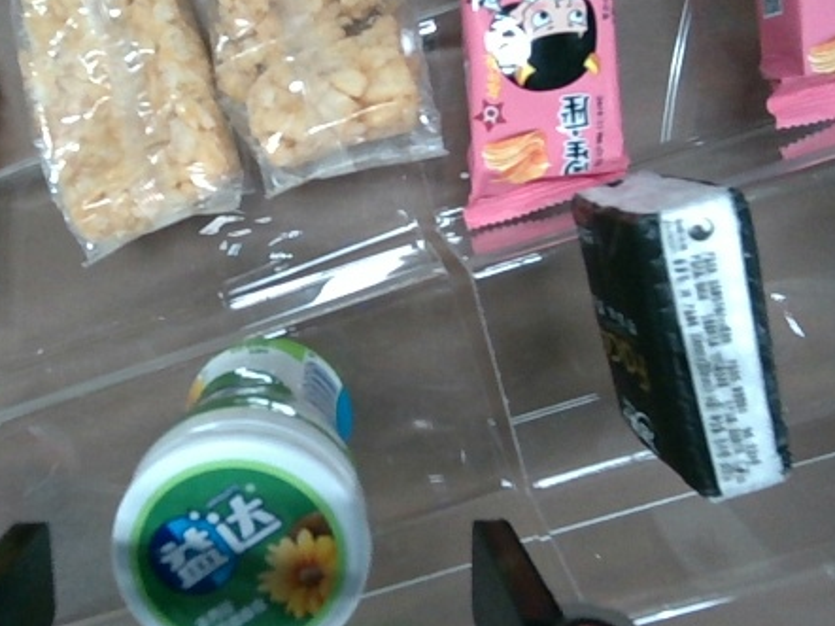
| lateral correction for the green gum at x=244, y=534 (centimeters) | 0.5 to the left |
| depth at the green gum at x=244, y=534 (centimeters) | 15.1 |
